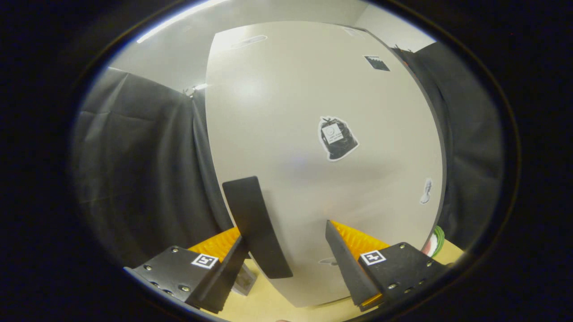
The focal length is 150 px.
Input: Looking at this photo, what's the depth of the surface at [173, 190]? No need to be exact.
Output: ~553 mm
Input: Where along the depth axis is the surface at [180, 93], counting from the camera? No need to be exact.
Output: ~633 mm
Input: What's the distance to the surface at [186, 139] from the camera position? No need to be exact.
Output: ~686 mm
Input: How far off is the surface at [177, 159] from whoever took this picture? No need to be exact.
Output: ~617 mm
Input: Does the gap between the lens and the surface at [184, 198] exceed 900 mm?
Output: No
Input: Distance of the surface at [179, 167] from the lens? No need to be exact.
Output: ~616 mm
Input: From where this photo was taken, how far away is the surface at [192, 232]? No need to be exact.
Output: ~571 mm
